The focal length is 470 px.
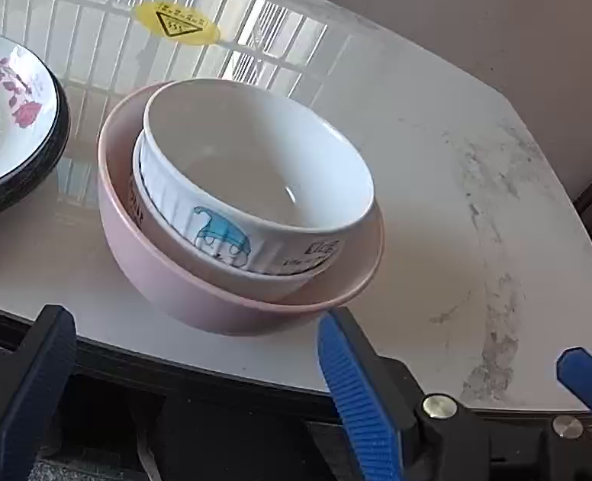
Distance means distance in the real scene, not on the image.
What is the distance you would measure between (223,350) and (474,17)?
1517 millimetres

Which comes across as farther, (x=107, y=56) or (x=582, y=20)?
(x=582, y=20)

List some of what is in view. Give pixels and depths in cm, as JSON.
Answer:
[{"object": "pink bowl", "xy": [242, 293], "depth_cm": 19.3}, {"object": "worktop", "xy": [471, 194], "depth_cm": 51.5}]

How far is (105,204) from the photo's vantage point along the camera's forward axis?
0.600 feet

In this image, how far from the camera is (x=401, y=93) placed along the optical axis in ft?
1.994

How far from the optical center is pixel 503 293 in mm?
423

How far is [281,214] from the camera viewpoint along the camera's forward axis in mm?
242

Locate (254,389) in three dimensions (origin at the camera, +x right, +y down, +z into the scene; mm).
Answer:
(-20, 83, 251)

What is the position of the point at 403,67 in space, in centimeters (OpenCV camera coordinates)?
(17.8, -26.2, 68.8)

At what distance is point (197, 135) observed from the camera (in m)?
0.233

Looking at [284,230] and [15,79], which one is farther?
[15,79]

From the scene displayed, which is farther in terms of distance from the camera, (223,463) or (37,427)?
(223,463)

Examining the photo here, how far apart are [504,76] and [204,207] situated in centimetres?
171.5

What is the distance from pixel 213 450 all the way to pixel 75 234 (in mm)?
211

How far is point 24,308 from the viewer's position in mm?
205

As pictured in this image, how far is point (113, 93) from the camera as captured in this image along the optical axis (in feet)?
1.094

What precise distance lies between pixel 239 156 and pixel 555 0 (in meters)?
1.660

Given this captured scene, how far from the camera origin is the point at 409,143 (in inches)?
20.35
